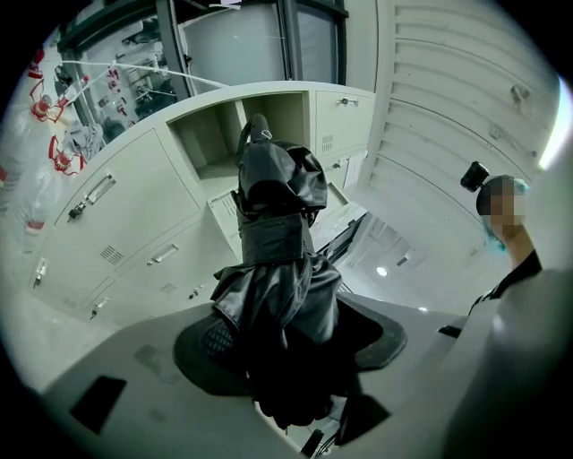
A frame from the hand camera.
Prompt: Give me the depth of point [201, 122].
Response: 47.2 centimeters

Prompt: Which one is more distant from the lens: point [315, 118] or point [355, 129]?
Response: Point [355, 129]

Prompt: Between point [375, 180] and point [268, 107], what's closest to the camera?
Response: Point [268, 107]

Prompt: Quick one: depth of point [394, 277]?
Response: 430.4 centimeters

